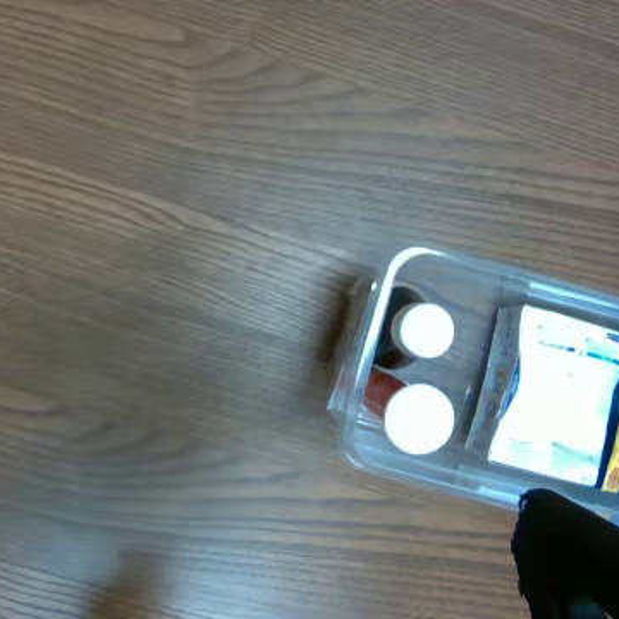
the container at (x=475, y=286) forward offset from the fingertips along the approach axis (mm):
315
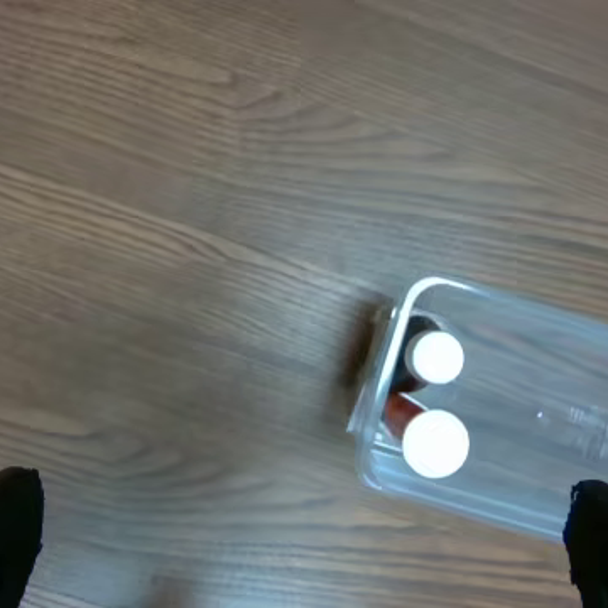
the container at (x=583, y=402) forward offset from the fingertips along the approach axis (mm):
288
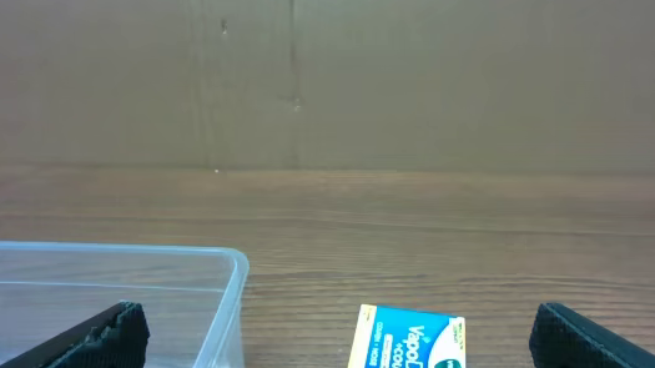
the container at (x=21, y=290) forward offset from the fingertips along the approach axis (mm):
168
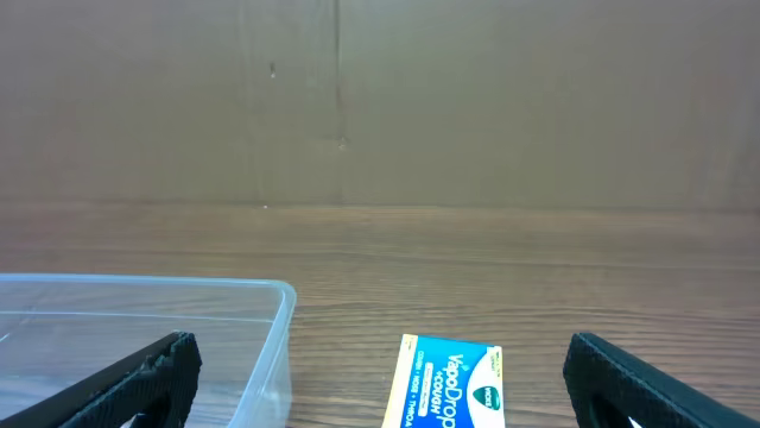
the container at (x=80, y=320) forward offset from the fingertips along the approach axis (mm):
168
